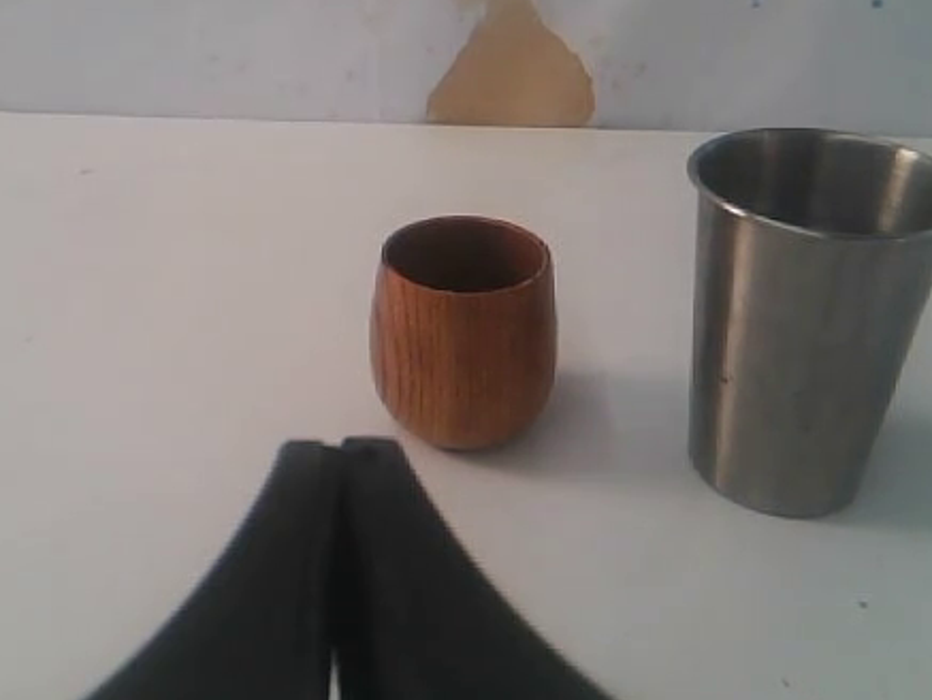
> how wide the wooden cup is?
Approximately 7.2 centimetres
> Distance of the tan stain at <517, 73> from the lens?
Approximately 68.4 centimetres
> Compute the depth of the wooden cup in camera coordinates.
Approximately 39.1 centimetres
